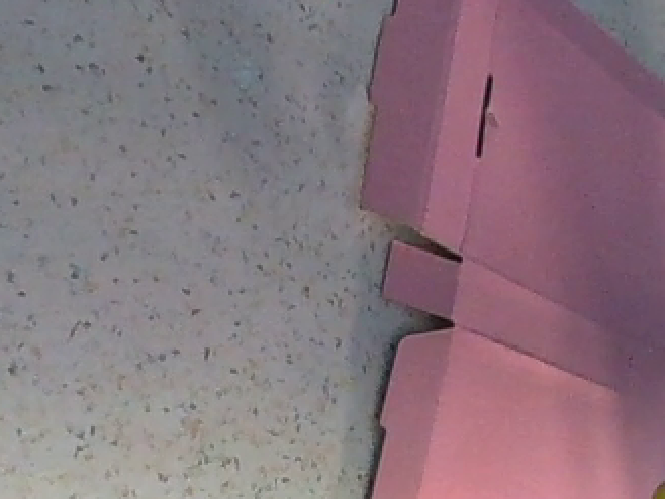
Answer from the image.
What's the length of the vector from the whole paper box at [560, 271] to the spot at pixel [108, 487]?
251 millimeters
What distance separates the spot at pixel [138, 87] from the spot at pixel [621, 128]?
295 millimeters
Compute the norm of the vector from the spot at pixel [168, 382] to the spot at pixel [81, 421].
31 millimeters
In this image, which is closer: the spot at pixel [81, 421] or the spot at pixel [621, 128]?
The spot at pixel [81, 421]
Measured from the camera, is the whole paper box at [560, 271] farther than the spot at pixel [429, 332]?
Yes
